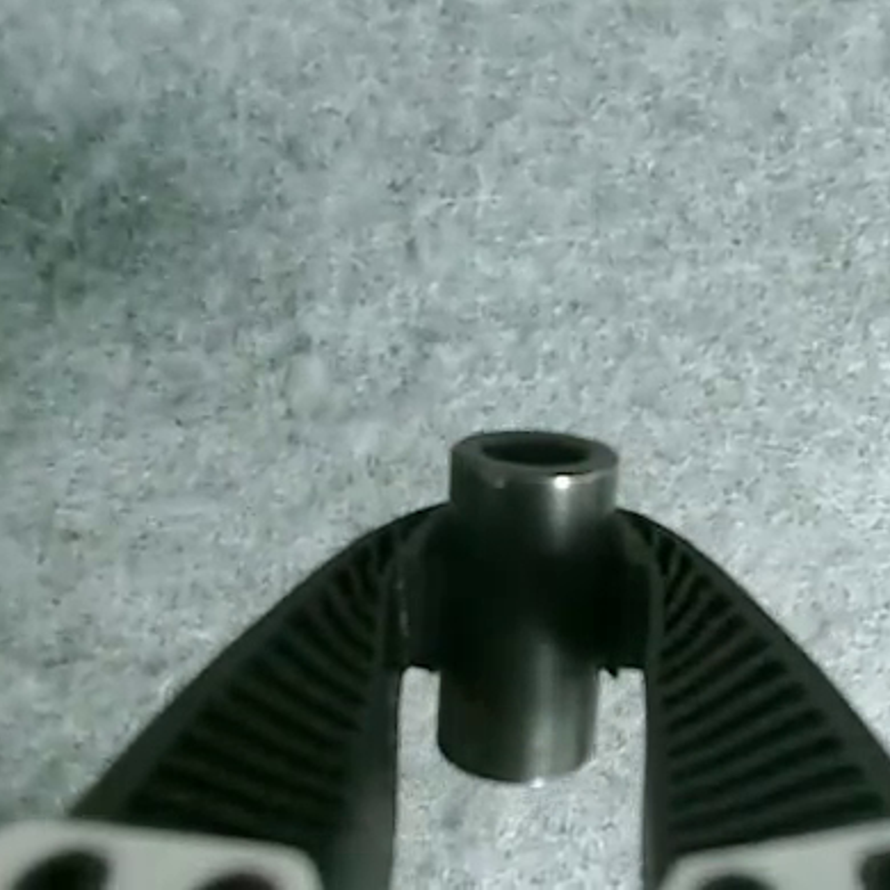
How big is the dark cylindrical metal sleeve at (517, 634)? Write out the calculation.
Real span ≈ 4.1 cm
Opposite edges: (503, 778), (537, 433)
Apparent span = √((537 − 503)² + (778 − 433)²) = 347 px
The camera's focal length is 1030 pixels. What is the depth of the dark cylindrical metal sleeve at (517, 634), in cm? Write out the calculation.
Distance from the camera = focal length × real span / apparent span = 1030 × 4.1 / 347 = 12.2 cm
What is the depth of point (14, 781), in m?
0.199
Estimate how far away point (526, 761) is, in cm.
12.0
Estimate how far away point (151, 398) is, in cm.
20.2
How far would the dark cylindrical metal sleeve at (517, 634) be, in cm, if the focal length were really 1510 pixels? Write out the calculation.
Distance from the camera = focal length × real span / apparent span = 1510 × 4.1 / 347 = 17.8 cm
